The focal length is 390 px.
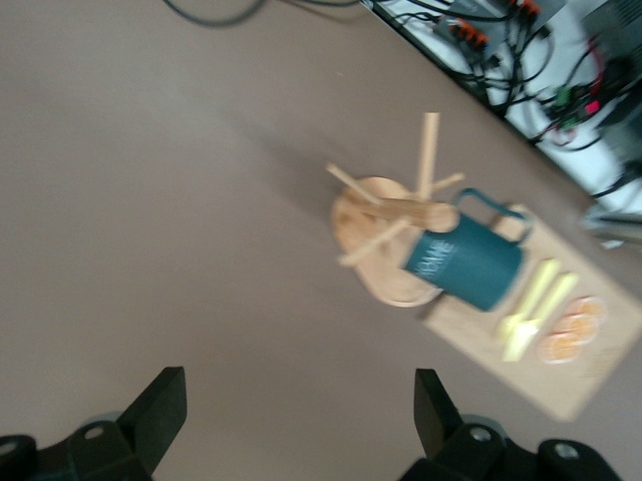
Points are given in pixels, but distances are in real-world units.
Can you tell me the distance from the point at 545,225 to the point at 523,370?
24.5cm

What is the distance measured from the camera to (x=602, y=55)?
602mm

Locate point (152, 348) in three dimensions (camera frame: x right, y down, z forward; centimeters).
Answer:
(-26.0, 15.7, 58.8)

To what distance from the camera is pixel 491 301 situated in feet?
1.20

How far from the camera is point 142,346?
586 millimetres

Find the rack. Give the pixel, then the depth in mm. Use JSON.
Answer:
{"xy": [386, 235], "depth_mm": 396}

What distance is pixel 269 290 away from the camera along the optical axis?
0.60 m

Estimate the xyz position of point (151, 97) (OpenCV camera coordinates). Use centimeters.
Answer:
(-24.1, -20.6, 53.9)

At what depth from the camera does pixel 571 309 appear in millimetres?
643

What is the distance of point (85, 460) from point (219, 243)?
498 mm

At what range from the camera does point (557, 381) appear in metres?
0.66

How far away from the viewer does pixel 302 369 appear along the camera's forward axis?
24.45 inches

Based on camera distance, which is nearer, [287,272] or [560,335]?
[287,272]

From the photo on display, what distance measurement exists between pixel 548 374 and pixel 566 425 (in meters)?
0.12

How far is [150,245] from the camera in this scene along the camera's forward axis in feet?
1.86

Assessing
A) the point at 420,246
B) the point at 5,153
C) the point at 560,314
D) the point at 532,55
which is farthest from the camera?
the point at 560,314

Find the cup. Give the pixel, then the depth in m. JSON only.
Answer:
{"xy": [465, 264], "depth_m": 0.347}

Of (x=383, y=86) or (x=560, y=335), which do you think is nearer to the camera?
(x=383, y=86)

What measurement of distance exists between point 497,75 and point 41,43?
25.43 inches
